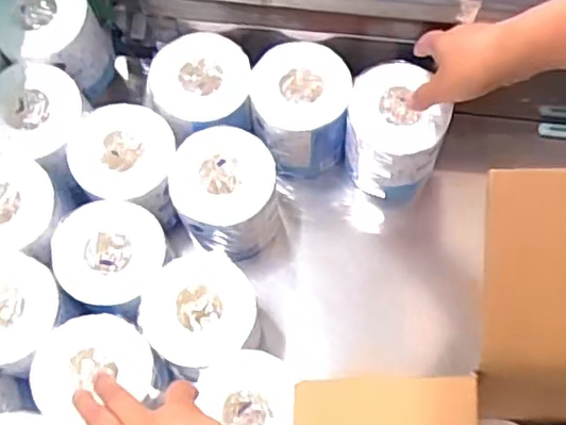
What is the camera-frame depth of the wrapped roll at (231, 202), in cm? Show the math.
Opposite edges: (231, 126), (231, 260)
Actual size across the line of sight ≈ 13.2 cm
Size in pixels = 260 - 126 = 134 px
Focal length ≈ 670 px
Distance from the camera = focal length · actual size / size in pixels = 670 · 13.2 / 134 = 66.0 cm
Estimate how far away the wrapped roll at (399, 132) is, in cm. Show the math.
Opposite edges: (401, 60), (401, 202)
Actual size across the line of sight ≈ 14.7 cm
Size in pixels = 202 - 60 = 142 px
Distance from the camera = focal length · actual size / size in pixels = 670 · 14.7 / 142 = 69.4 cm
